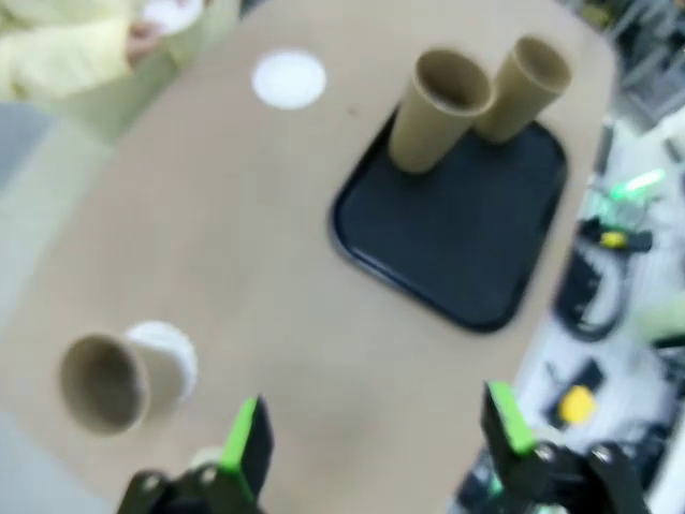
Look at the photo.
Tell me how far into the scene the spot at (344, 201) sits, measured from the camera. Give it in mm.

Around 467 mm.

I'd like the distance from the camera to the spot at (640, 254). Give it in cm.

Close to 67.6 cm.

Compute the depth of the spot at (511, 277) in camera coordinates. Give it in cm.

I'd say 47.3 cm.

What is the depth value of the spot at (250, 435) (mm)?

That's 105 mm.

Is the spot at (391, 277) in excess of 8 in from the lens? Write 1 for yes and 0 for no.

1

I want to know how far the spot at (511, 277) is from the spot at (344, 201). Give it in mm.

Roughly 234 mm.

